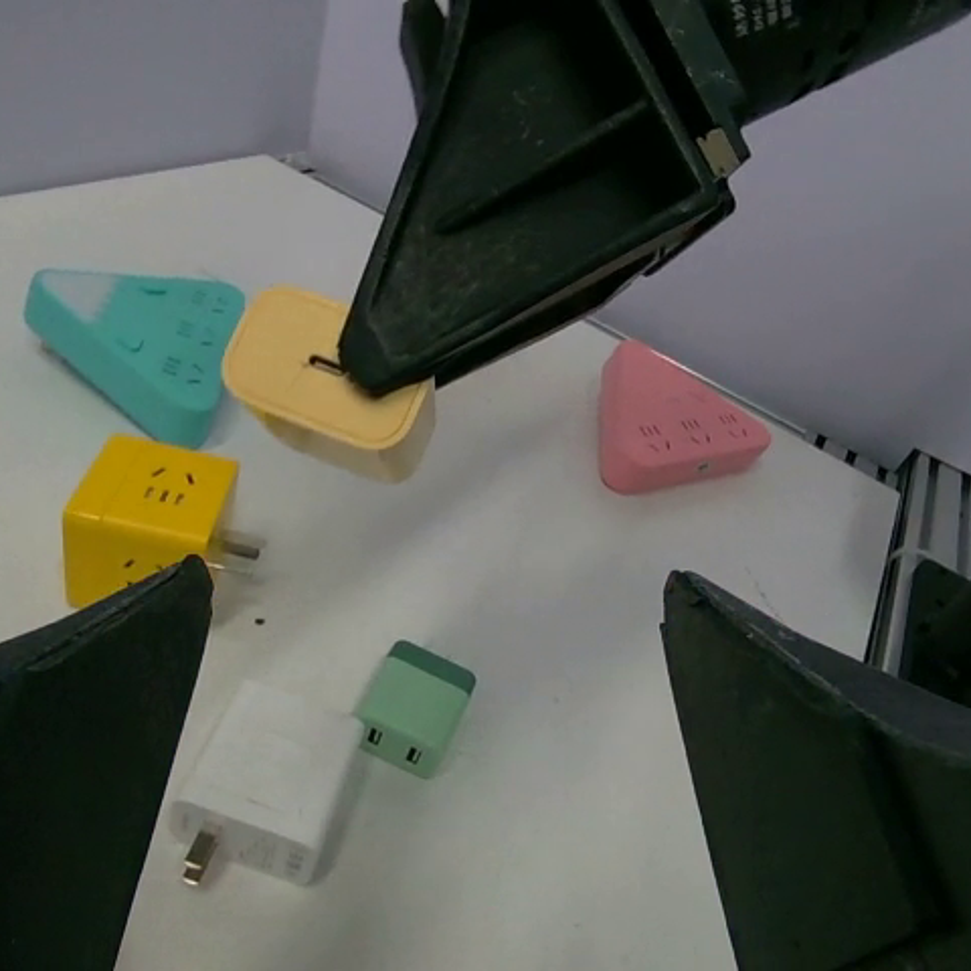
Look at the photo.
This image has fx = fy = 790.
Estimate the plug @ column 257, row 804's position minus the fingertip point, component-wise along the camera axes x right, y down, z forward, in mm.
Answer:
-66, 92, 127
Express the socket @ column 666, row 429's location in a fingertip-centered frame whose axes match the camera (x right, y down, z forward). Units: mm.
Answer:
145, -60, 396
